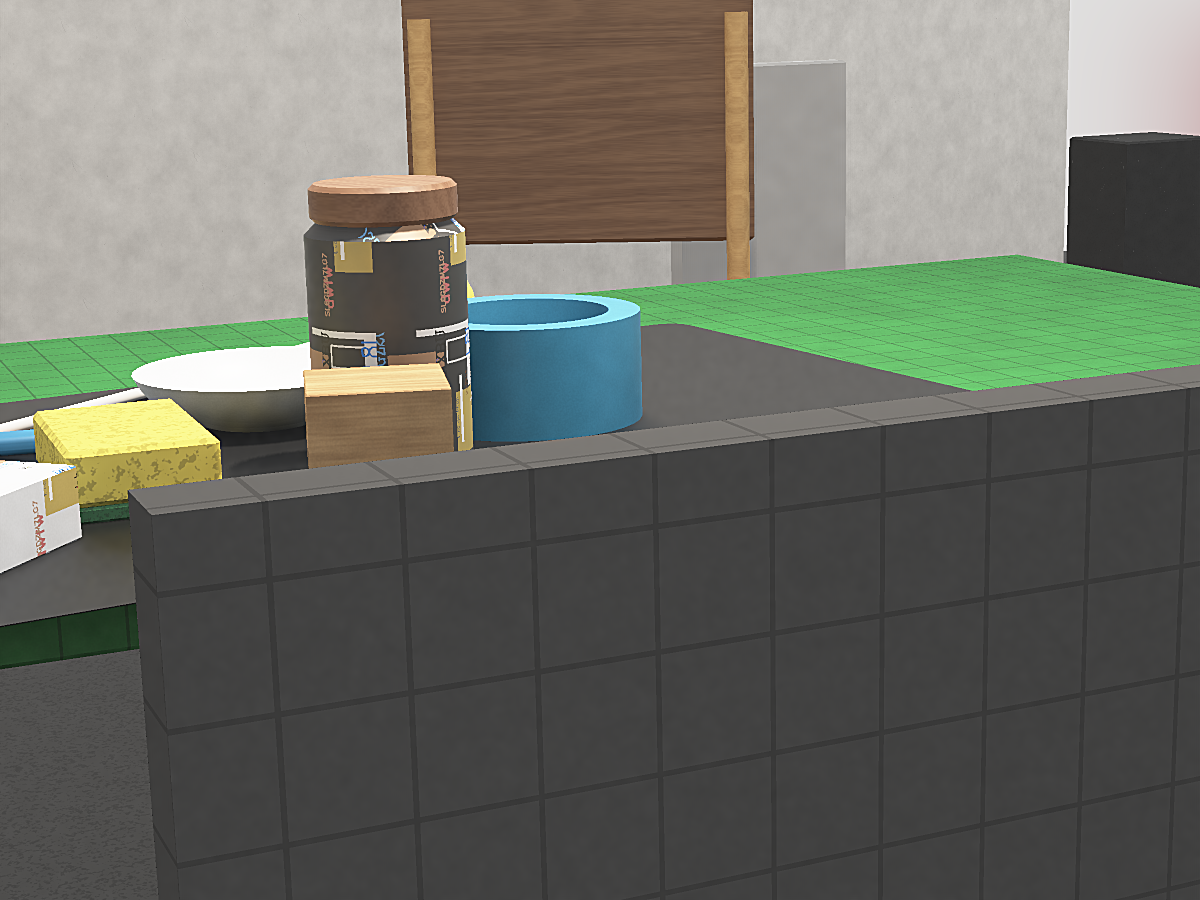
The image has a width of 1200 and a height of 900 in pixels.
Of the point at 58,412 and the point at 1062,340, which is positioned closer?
the point at 58,412

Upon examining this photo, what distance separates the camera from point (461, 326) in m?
0.817

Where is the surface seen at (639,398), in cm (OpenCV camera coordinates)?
(1.8, -2.3, 92.0)

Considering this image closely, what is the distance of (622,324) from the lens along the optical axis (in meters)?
0.896

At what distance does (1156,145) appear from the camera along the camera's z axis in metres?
3.862

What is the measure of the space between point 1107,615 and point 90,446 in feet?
1.469

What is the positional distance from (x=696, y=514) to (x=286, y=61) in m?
3.980

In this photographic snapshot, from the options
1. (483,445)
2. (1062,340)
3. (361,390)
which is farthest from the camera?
(1062,340)

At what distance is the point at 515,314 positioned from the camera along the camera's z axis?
96.1 cm

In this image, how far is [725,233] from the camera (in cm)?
251.3

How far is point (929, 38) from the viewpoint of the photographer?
5.521 m

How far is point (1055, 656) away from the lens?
0.425 meters

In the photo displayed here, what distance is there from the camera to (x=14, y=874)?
6.802ft

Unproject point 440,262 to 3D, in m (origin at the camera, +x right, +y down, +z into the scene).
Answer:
(-0.062, -0.073, 0.800)

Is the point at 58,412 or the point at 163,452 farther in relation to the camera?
the point at 58,412

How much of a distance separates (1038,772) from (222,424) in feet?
1.776
